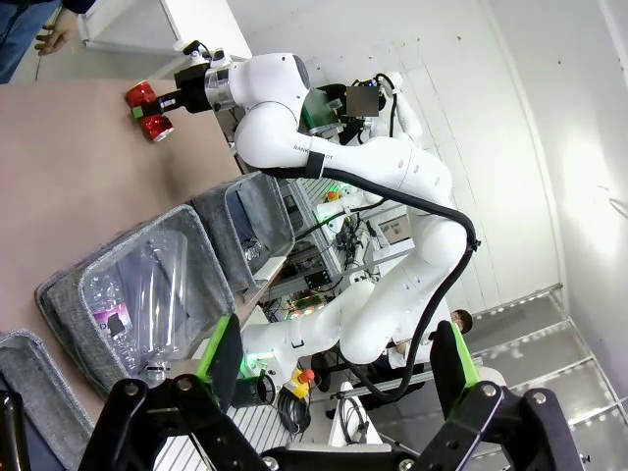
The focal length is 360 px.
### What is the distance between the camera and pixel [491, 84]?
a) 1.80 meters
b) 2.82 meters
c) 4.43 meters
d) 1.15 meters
b) 2.82 meters

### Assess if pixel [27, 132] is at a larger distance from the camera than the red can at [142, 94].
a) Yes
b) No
b) No

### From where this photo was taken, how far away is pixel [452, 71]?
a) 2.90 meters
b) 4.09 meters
a) 2.90 meters

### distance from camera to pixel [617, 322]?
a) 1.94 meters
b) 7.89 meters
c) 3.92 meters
a) 1.94 meters

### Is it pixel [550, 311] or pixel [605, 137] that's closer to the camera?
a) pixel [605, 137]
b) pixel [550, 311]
a) pixel [605, 137]

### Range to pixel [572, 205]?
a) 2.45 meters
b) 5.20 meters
a) 2.45 meters

